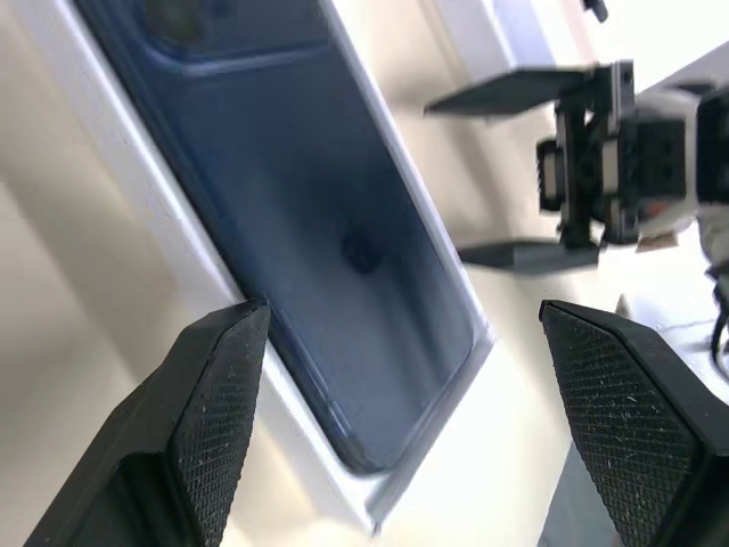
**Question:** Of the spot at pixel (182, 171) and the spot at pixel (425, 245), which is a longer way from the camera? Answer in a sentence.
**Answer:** It's the spot at pixel (425, 245).

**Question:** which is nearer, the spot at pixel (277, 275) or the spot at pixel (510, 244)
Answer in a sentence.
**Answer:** The spot at pixel (277, 275) is in front.

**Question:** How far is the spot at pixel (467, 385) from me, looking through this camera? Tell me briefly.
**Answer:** Close to 155 mm.

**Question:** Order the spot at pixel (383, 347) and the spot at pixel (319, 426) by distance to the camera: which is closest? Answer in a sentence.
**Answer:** It looks like the spot at pixel (319, 426) is nearer.

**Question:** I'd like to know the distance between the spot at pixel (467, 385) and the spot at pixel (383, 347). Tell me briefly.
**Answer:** approx 44 mm

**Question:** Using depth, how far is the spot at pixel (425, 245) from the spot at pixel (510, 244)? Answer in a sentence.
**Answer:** They're about 49 mm apart.

